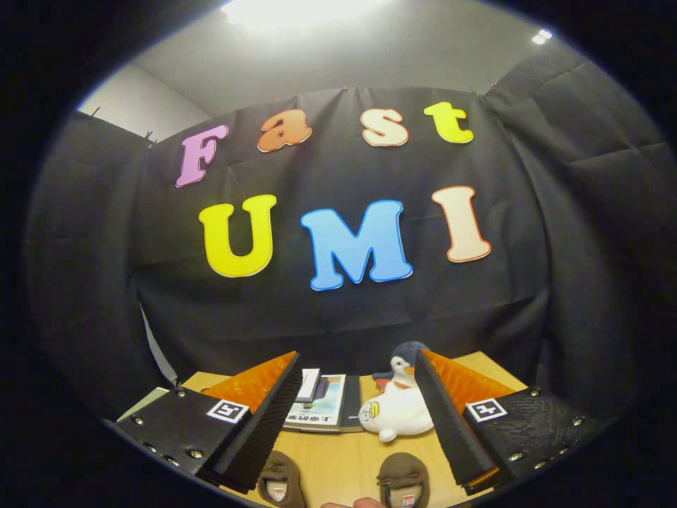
The white plush penguin at pixel (398, 402) is it farther from camera than point (398, 359)?
no
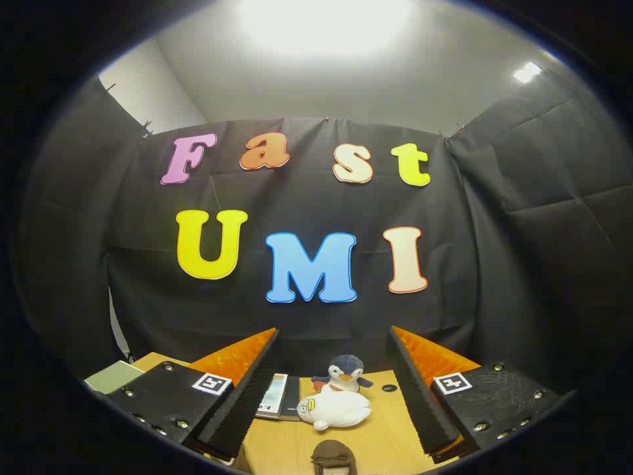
The plush penguin at pixel (344, 373) is it farther from camera than point (313, 366)?
no
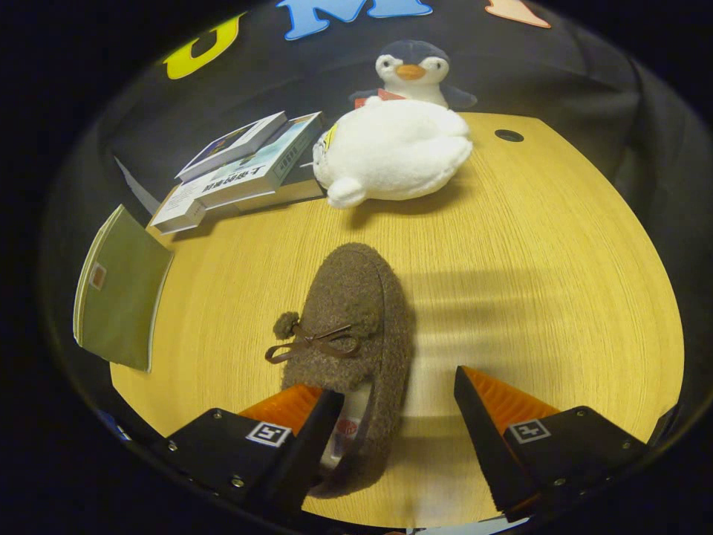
Point (500, 153) is it farther from camera than point (451, 320)?
yes
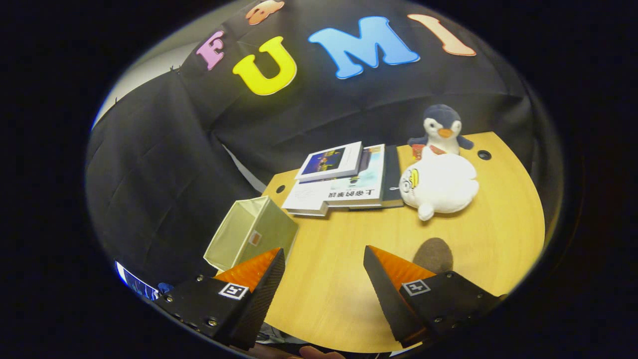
The storage box at pixel (251, 234) is it farther from camera than the penguin plush at pixel (441, 130)?
yes
